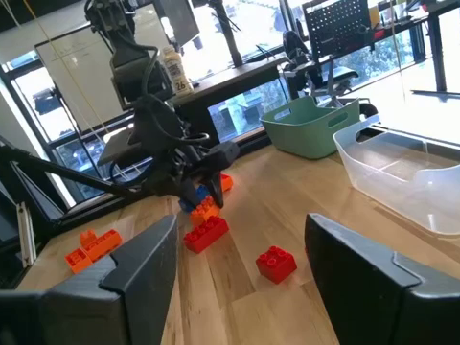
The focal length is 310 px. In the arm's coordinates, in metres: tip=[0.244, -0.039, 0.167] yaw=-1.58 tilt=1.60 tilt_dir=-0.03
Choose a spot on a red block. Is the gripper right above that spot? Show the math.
Red block: at (277, 266)
Spot straight below the gripper: below the picture
Gap right in the picture ≈ 0.001 m
Gap up in the picture ≈ 0.191 m
Picture right, in the arm's axes = (cos(yaw), sin(yaw)) = (cos(-1.58), sin(-1.58)) = (-0.009, -1.000)
Picture up, in the arm's axes = (-sin(yaw), cos(yaw)) = (1.000, -0.009)
Move = gap right * picture right + gap up * picture up = 0.001 * (-0.009, -1.000) + 0.191 * (1.000, -0.009) = (0.191, -0.003) m
Goal = tip + move = (0.244, -0.039) + (0.191, -0.003) = (0.435, -0.042) m
Length of the move = sqrt(0.191^2 + (-0.003)^2) = 0.191 m
Lined up (within 0.02 m)? 0.191 >= 0.02, so no
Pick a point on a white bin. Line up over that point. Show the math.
White bin: at (441, 196)
Spot straight below the gripper: below the picture
Gap right in the picture ≈ 0.169 m
Gap up in the picture ≈ 0.173 m
Picture right, in the arm's axes = (cos(yaw), sin(yaw)) = (cos(-1.58), sin(-1.58)) = (-0.009, -1.000)
Picture up, in the arm's axes = (-sin(yaw), cos(yaw)) = (1.000, -0.009)
Move = gap right * picture right + gap up * picture up = 0.169 * (-0.009, -1.000) + 0.173 * (1.000, -0.009) = (0.171, -0.171) m
Goal = tip + move = (0.244, -0.039) + (0.171, -0.171) = (0.415, -0.210) m
Length of the move = sqrt(0.171^2 + (-0.171)^2) = 0.242 m
Lined up before moving (within 0.02 m)? 0.242 >= 0.02, so no
